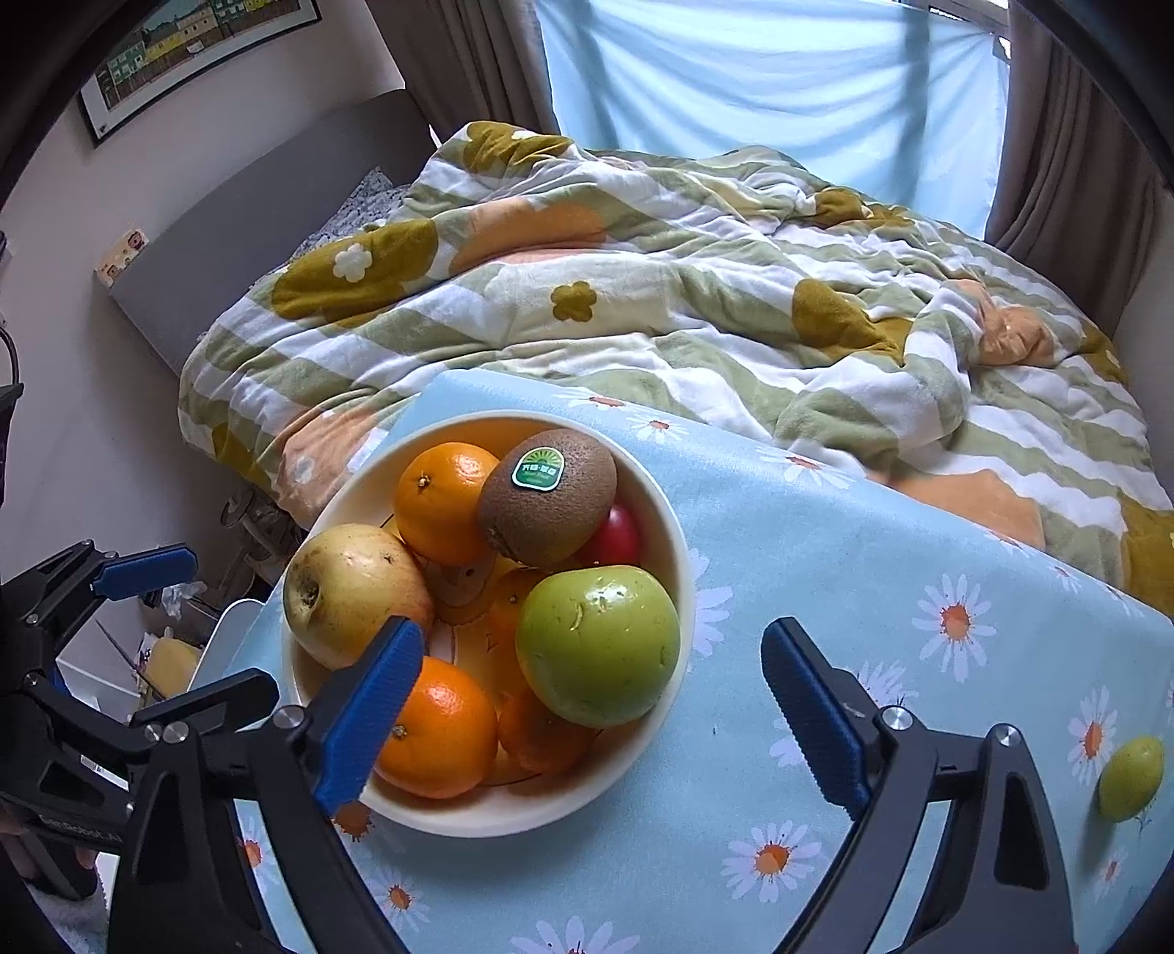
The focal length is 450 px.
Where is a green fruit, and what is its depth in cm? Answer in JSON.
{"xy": [601, 630], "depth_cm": 12.9}
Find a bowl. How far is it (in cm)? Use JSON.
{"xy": [511, 803], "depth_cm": 14.2}
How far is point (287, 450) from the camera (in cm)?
60.0
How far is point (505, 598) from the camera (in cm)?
17.4
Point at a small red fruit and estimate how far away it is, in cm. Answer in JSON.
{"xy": [613, 544], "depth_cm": 18.6}
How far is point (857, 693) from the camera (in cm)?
7.6
